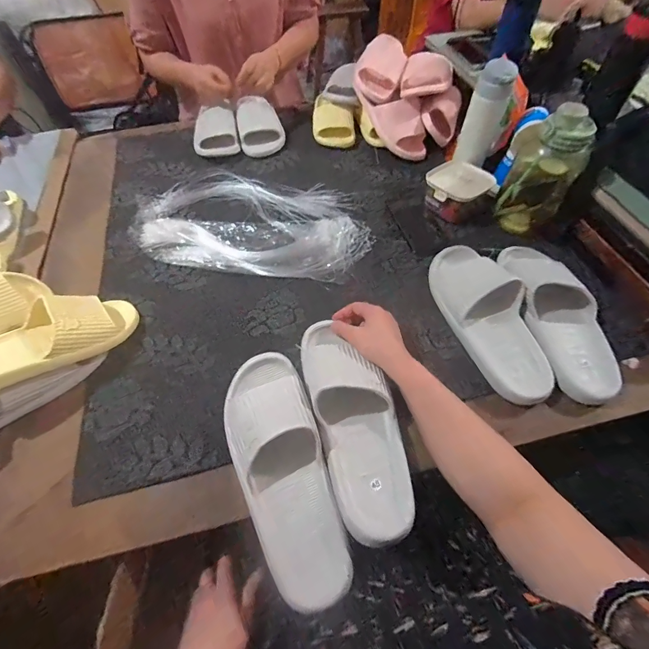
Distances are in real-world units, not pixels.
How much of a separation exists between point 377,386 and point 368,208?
41.6 cm

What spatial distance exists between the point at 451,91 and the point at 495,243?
0.399m

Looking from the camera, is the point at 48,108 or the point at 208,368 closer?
the point at 208,368

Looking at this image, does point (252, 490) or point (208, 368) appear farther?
point (208, 368)

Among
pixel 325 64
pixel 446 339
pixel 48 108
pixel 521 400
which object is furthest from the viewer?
pixel 325 64

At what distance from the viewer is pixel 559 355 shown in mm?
539

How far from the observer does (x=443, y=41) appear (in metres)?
0.971

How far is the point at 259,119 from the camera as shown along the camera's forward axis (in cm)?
85.5

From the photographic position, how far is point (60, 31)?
5.631 feet

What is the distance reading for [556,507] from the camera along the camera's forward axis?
15.31 inches

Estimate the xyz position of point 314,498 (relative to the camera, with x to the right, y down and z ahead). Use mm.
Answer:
(-13, 202, 434)

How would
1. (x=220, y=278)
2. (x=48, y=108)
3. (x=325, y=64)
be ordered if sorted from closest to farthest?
(x=220, y=278) → (x=48, y=108) → (x=325, y=64)

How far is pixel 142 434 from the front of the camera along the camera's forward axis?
1.614 ft

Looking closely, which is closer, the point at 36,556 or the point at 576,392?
the point at 36,556

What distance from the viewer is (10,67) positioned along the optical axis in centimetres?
179.4

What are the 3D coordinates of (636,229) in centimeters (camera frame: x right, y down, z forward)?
(48.8, -15.0, 58.0)

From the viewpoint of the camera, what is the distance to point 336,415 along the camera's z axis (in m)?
0.461

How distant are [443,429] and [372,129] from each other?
720 millimetres

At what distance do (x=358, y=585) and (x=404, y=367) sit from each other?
0.245 meters

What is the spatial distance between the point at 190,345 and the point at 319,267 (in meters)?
0.258

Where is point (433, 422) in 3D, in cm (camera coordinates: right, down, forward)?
(13.4, 12.0, 45.9)

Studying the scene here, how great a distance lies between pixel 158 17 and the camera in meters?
0.831

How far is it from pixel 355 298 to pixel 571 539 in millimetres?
398
